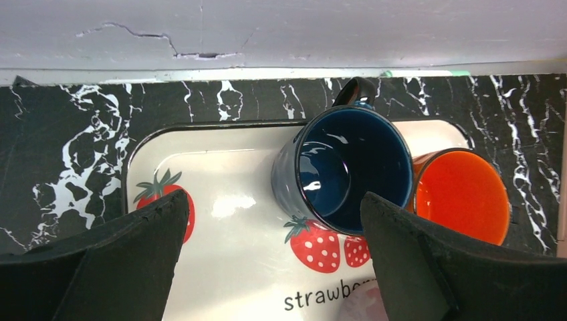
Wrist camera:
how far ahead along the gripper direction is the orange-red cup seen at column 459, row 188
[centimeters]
5.9 cm
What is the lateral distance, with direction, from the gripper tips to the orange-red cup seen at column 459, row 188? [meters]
right by 0.158 m
